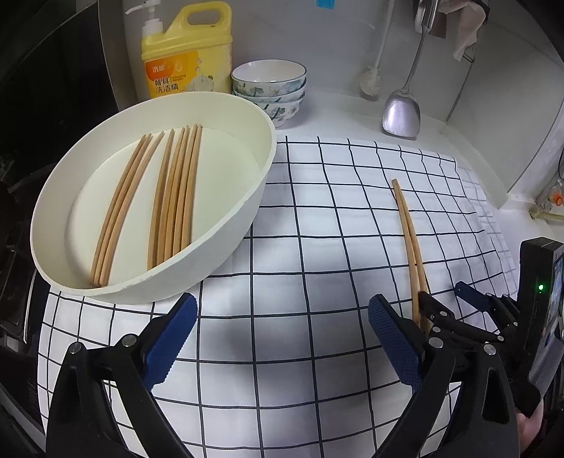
Does the spot at (185, 167) appear deeper in the image than the spot at (324, 106)? Write 1 for yes and 0 for no.
0
The spot at (258, 165) is less than 20 centimetres from camera, true? Write 1 for yes and 0 for no.
0
For the spot at (367, 242) and the spot at (362, 308), how much farther from the camera is the first (cm)? Tell me briefly.
The spot at (367, 242) is 4.2 centimetres farther back.
Please report the distance between the lens and the spot at (306, 283). [cm] Tell me briefly.
Close to 19.2 centimetres.
Checking: how far is the spot at (306, 283) from the spot at (185, 167) (cm)? Tell me briefly.
About 18.4 centimetres, straight-line.
